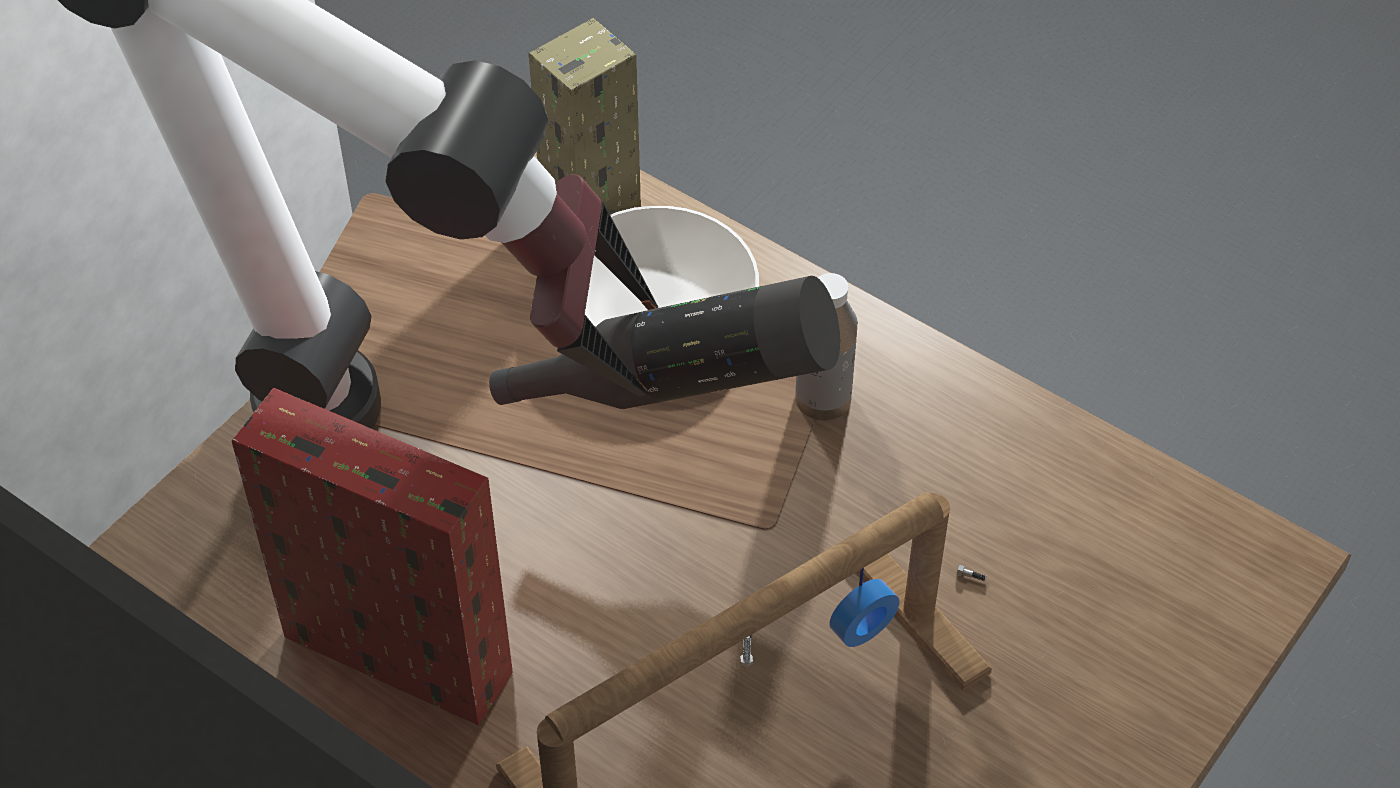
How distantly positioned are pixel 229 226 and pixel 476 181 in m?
0.343

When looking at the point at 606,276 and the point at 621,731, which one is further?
the point at 606,276

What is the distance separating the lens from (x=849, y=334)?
197.9cm

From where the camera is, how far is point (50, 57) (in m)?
2.154

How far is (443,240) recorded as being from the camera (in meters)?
2.199

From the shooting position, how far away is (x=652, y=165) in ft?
11.172

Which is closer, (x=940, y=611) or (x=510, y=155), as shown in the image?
(x=510, y=155)

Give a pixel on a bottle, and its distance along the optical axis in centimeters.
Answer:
[696, 348], 178.5 centimeters

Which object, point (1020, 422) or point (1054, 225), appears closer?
point (1020, 422)

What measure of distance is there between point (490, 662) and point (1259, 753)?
1.299 meters

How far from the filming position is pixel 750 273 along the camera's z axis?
212.6cm

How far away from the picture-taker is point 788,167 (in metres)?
3.403

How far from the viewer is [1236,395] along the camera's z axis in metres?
3.130

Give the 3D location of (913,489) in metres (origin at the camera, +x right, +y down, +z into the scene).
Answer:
(0.191, 0.086, 2.015)

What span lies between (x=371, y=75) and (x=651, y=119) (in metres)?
1.870

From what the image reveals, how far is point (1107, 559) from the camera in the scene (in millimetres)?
1968

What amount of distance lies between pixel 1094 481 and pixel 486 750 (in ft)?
1.956

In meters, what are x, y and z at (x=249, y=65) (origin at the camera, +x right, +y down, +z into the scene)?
(-0.328, -0.239, 1.640)
